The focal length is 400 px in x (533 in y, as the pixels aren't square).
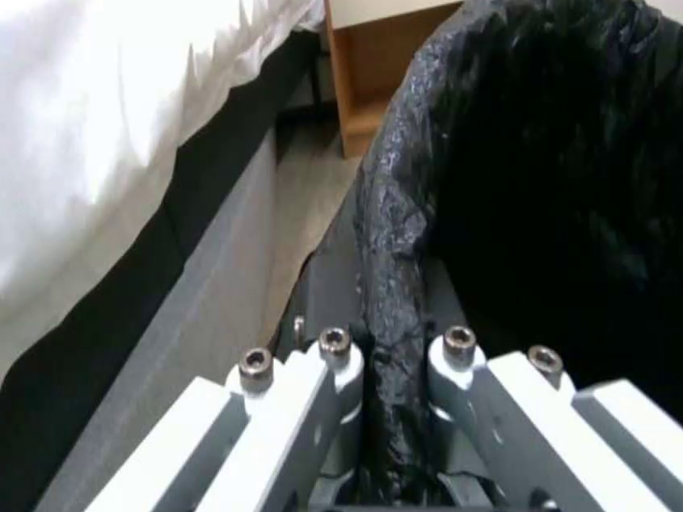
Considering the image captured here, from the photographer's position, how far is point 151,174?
354 millimetres

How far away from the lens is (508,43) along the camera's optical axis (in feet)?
0.449

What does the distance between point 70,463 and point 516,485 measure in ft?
1.226

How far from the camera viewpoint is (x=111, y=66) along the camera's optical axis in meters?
0.290

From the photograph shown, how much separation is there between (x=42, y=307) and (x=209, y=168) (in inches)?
12.60

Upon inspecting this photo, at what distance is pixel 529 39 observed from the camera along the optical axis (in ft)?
0.461

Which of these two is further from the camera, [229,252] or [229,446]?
[229,252]

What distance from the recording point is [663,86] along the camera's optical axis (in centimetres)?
16.0

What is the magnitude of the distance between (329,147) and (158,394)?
2.980 feet

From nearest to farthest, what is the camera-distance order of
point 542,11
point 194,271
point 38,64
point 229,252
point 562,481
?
point 562,481
point 542,11
point 38,64
point 194,271
point 229,252

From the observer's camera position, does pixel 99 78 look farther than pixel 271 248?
No

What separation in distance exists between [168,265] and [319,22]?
0.772 metres

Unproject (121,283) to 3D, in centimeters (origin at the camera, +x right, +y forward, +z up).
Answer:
(-21.9, 38.9, -2.1)

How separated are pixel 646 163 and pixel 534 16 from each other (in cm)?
8.1

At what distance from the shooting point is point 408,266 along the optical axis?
0.102 m

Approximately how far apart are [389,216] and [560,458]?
0.058 m

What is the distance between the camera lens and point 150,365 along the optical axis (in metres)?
0.409

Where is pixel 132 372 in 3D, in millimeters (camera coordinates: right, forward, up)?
(-211, 396, -89)

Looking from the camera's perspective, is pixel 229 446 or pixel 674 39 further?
pixel 674 39

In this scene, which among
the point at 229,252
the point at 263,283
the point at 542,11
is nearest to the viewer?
the point at 542,11

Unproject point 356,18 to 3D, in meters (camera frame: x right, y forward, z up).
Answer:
(0.038, 0.988, 0.451)

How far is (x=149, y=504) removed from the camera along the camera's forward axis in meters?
0.063

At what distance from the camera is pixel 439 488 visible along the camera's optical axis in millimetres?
94
